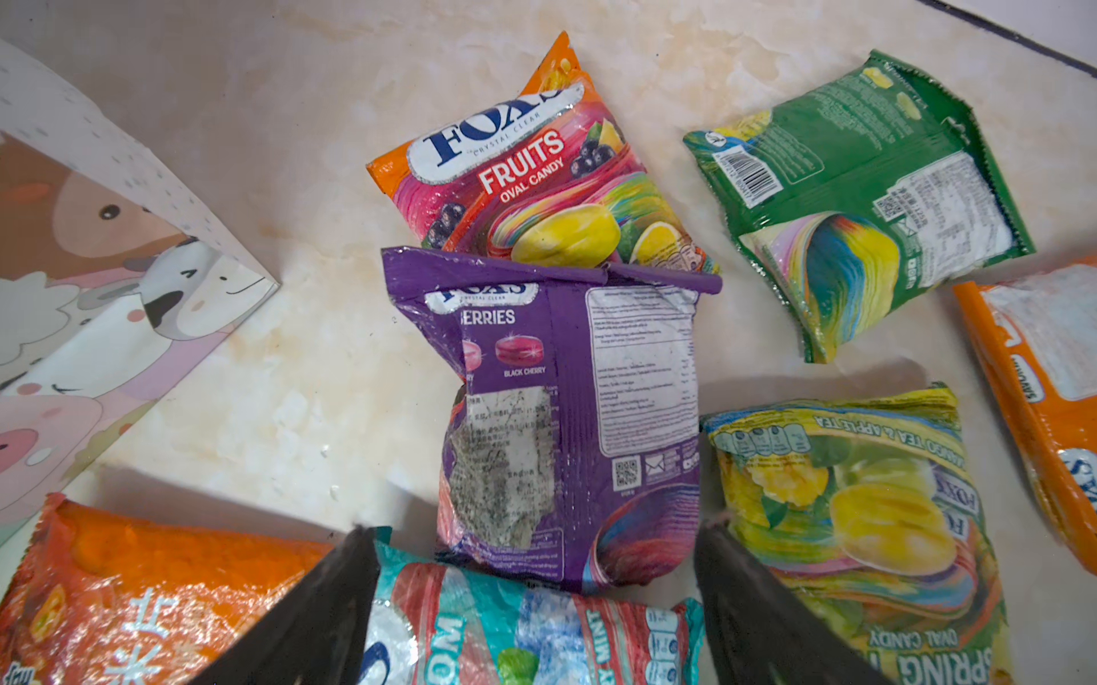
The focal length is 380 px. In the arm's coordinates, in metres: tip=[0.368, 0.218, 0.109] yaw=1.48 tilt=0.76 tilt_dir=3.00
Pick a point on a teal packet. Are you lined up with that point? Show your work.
Teal packet: pixel (522, 629)
Spot straight below the gripper: (530, 516)
Error right in the image: about -0.002 m
Error up in the image: about -0.037 m
Image right, in the arm's axes = (cos(yaw), sin(yaw)) = (cos(1.48), sin(1.48)) = (0.091, 0.996)
Image up, in the arm's axes = (-sin(yaw), cos(yaw)) = (-0.996, 0.091)
Move = error right * image right + error up * image up = -0.002 * (0.091, 0.996) + (-0.037) * (-0.996, 0.091) = (0.037, -0.005) m
Target = tip + move = (0.368, 0.218) + (0.037, -0.005) = (0.405, 0.213) m
Length of the move = sqrt(0.037^2 + (-0.005)^2) = 0.037 m
Lined up (within 0.02 m)? 0.037 >= 0.02, so no
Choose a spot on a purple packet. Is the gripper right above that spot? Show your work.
Purple packet: pixel (564, 404)
Spot straight below the gripper: (530, 516)
Error right in the image: about 0.012 m
Error up in the image: about 0.037 m
Image right, in the arm's axes = (cos(yaw), sin(yaw)) = (cos(1.48), sin(1.48)) = (0.091, 0.996)
Image up, in the arm's axes = (-sin(yaw), cos(yaw)) = (-0.996, 0.091)
Move = error right * image right + error up * image up = 0.012 * (0.091, 0.996) + 0.037 * (-0.996, 0.091) = (-0.036, 0.015) m
Target = tip + move = (0.368, 0.218) + (-0.036, 0.015) = (0.332, 0.233) m
Length of the move = sqrt((-0.036)^2 + 0.015^2) = 0.039 m
Lined up (within 0.02 m)? 0.039 >= 0.02, so no
